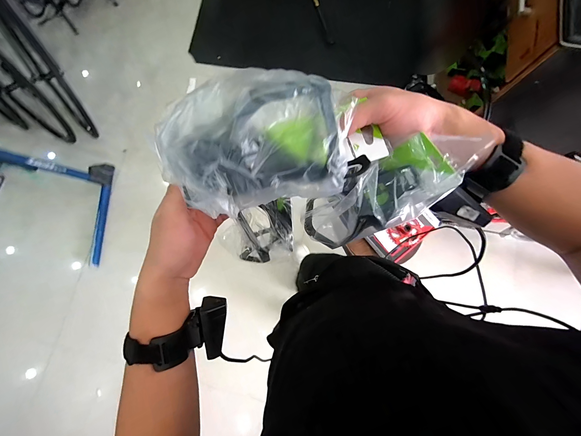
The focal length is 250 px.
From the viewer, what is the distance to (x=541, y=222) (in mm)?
277

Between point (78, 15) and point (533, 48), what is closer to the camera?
point (533, 48)

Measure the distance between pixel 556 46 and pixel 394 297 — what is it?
0.926m

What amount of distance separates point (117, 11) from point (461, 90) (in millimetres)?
2452

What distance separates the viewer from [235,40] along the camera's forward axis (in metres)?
1.958

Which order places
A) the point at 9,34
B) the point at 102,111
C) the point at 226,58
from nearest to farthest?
the point at 9,34 → the point at 102,111 → the point at 226,58

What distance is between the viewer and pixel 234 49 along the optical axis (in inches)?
77.20

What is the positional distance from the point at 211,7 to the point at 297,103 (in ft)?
7.577

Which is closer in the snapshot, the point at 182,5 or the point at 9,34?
the point at 9,34

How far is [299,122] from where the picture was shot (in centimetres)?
16.5

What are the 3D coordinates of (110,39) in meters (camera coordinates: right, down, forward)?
(-1.337, -1.327, 1.830)

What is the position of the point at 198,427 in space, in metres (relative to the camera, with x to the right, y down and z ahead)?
(-0.111, 0.251, 0.295)

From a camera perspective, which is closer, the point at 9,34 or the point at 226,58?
the point at 9,34

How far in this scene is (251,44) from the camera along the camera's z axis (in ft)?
6.603

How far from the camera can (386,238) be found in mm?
988

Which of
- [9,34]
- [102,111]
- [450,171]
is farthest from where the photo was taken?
[102,111]

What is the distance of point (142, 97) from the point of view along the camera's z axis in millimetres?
1778

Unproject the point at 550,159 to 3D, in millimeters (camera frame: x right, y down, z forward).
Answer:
(263, -59, 249)

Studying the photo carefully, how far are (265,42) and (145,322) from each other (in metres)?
2.351

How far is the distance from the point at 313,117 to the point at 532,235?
315mm

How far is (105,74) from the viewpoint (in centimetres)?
175.0

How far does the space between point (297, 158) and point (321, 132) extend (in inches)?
0.92

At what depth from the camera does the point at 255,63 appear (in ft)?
6.750
